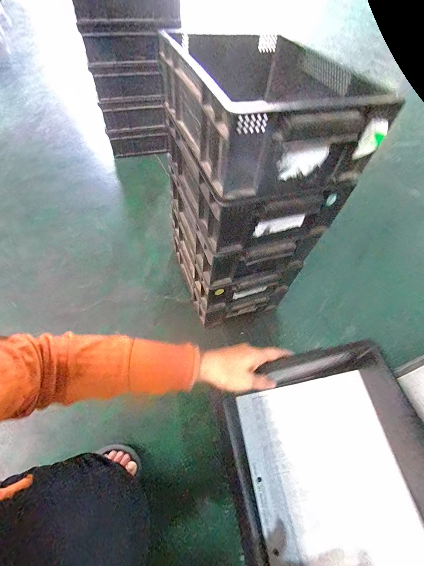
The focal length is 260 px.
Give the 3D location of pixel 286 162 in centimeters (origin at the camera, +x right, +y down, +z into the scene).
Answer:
(10.0, -16.1, 34.2)

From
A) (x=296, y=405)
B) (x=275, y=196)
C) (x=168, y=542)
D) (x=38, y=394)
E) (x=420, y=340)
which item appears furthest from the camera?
(x=420, y=340)

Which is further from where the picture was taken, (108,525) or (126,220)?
(126,220)

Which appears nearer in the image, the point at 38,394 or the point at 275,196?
the point at 38,394

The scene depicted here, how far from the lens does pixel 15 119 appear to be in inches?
51.58

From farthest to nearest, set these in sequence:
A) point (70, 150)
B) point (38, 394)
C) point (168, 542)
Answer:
point (70, 150), point (168, 542), point (38, 394)

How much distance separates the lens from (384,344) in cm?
73.0

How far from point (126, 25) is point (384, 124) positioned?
0.999m

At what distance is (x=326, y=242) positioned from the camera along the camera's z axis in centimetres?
92.1

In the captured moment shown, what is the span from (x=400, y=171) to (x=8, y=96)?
2.182m

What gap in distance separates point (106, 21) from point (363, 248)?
1.168m

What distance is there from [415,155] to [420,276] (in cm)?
97.3

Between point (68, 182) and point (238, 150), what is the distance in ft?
3.339

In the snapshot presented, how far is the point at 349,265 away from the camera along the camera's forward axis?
0.889 m

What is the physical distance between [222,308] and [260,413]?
10.64 inches

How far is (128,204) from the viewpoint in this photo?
3.357ft

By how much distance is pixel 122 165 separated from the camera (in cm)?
118.6

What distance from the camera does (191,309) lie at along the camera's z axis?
75.9 centimetres

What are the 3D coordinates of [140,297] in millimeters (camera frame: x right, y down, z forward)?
(-219, 45, 779)

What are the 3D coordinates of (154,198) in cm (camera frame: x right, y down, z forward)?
(-23.9, -34.9, 105.5)

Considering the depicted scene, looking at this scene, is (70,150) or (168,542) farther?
(70,150)

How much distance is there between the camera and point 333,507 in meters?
0.364

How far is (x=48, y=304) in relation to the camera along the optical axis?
73.5cm
